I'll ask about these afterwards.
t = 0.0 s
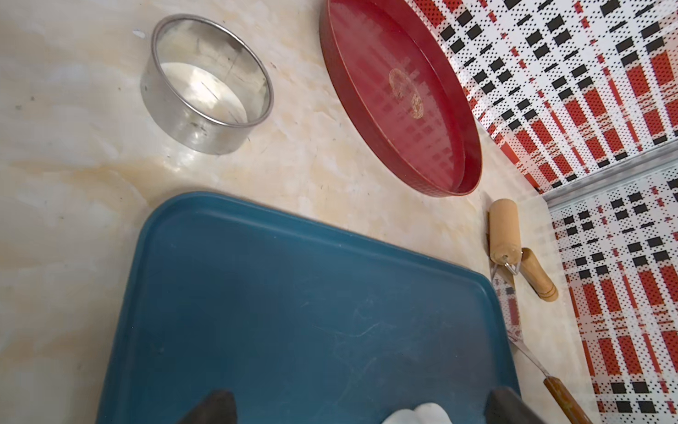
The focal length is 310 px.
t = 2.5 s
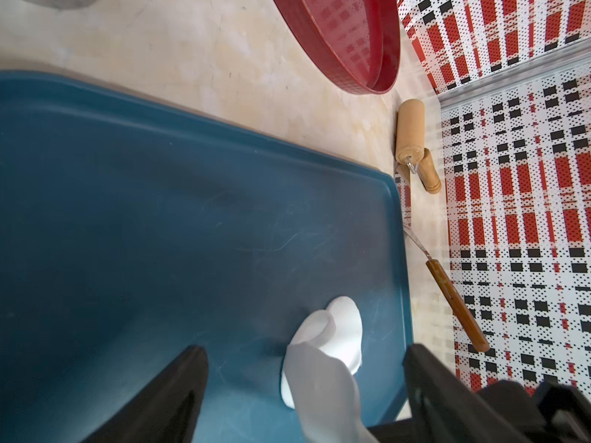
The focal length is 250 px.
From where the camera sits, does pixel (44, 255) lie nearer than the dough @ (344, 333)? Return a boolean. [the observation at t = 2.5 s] true
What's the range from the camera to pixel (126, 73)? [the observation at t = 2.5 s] ~4.8in
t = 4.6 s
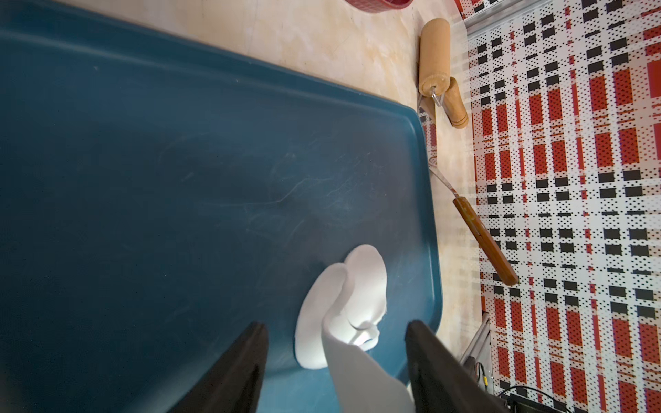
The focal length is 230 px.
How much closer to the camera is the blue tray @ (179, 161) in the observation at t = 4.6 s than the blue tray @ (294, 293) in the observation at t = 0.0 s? 3.9in
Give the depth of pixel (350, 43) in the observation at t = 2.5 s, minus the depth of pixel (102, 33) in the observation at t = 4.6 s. 8.6in
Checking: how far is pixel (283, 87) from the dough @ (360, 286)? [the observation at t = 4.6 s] ~5.8in
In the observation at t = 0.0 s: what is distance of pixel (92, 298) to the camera ~5.6in
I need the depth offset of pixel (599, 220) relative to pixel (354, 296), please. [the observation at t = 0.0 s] ~17.8in
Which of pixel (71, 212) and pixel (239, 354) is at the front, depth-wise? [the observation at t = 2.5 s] pixel (71, 212)
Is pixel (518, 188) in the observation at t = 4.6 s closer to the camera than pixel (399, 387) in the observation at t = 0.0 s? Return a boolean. false
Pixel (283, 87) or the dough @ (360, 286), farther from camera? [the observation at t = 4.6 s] the dough @ (360, 286)
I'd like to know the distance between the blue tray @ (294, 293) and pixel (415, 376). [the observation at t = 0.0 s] ~4.9in
